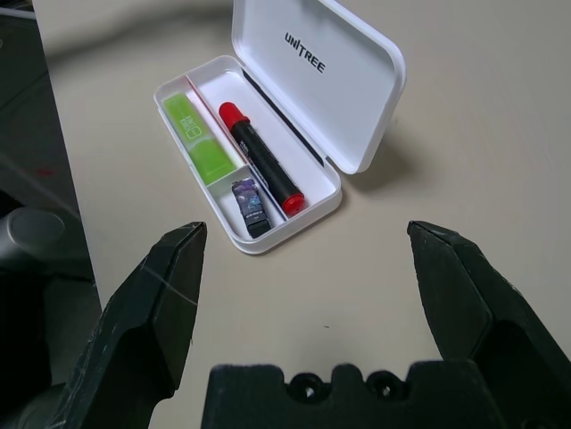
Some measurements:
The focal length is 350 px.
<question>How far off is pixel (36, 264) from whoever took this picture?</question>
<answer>43.1 cm</answer>
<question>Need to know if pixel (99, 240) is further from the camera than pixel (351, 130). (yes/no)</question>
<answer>Yes</answer>
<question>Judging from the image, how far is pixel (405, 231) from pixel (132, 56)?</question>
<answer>33.9 cm</answer>
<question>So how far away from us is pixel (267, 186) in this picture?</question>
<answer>25.5 cm</answer>
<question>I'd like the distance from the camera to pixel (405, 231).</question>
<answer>23.3 cm</answer>
